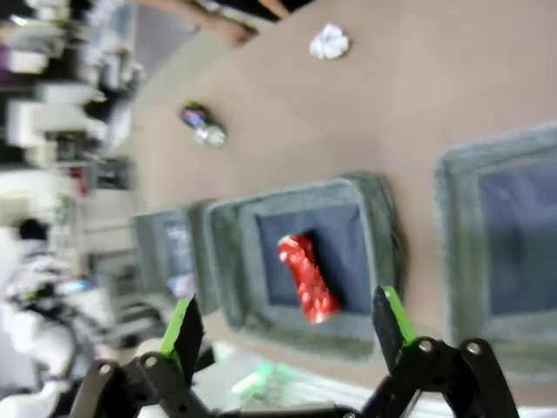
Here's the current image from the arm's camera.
Q1. Give me the direct distance from the spot at [472, 30] to the spot at [477, 380]. I need it in metres. No need to be exact.
A1. 0.4

Q2. depth from camera for the spot at [23, 199]
I need it in metres. No need to be exact.
A2. 3.9

Q3. Does the camera see the spot at [477, 380] at a greater distance than the spot at [128, 117]? Return a boolean.
A3. false

